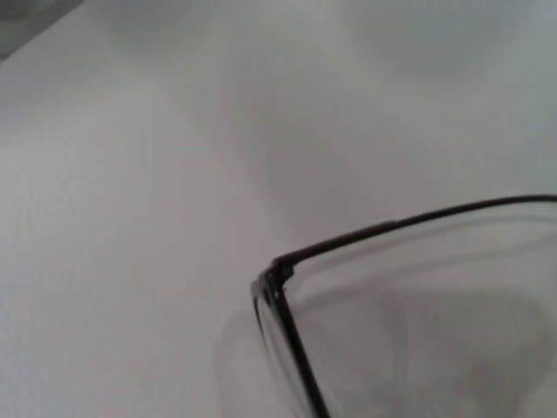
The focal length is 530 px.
**Question:** Can you tell how far the spot at pixel 221,31 is from the camera in millimeters? No need to be exact.
**Answer:** 193 mm

**Question:** Estimate depth: the spot at pixel 241,182. Give it in millimeters. No need to be exact.
**Answer:** 192 mm

**Question:** what's the real distance the spot at pixel 202,176 to the spot at pixel 318,144
Give it in millimeters. No need to be exact.
**Answer:** 45 mm

**Question:** The spot at pixel 246,181 is how far from the camera in millimeters? No need to be exact.
**Answer:** 192 mm

**Question:** The spot at pixel 241,182 is how far from the spot at pixel 218,16 in millimeters? No need to be exact.
**Answer:** 61 mm

**Question:** How far does the spot at pixel 246,181 sit from the spot at pixel 221,31 in millimeters? No need to be exact.
**Answer:** 55 mm

